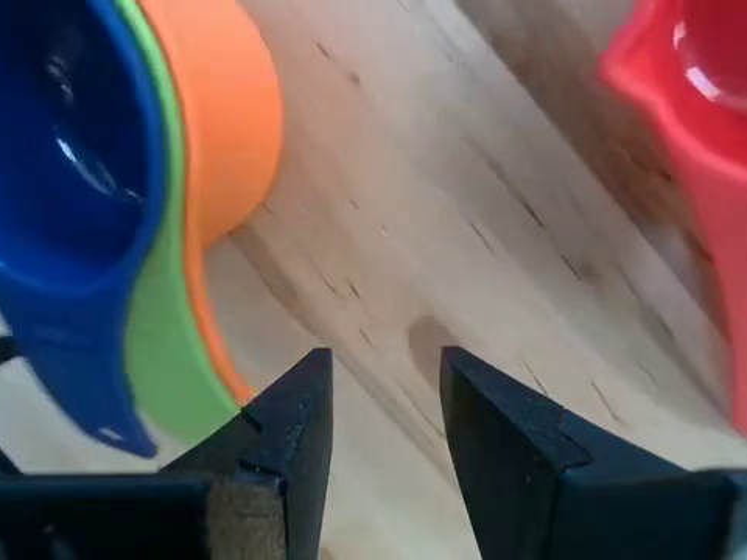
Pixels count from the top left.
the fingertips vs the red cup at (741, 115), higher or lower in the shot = lower
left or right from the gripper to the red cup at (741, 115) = right
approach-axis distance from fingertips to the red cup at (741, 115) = 9 mm
